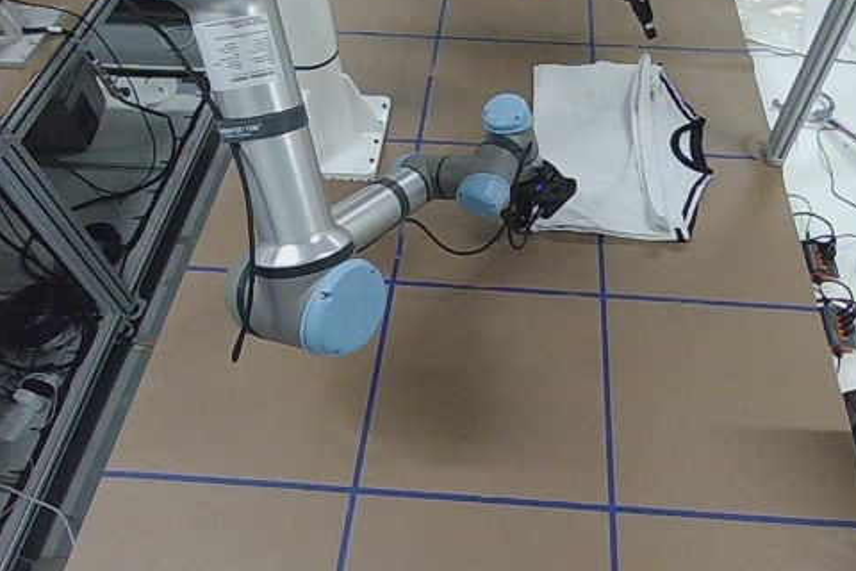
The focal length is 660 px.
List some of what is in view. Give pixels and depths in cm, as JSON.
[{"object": "black power strip plugs", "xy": [840, 322], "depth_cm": 128.9}, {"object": "clear plastic bag", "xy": [778, 9], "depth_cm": 196.9}]
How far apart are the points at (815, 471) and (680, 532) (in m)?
0.25
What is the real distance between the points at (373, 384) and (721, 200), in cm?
81.9
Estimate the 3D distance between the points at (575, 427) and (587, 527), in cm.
16.3
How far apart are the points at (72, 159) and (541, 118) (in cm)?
192.9
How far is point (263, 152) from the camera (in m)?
0.67
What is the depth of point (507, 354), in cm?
116.5
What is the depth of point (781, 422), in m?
1.09
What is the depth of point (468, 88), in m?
1.60
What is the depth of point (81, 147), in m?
2.50
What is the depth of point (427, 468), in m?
1.05
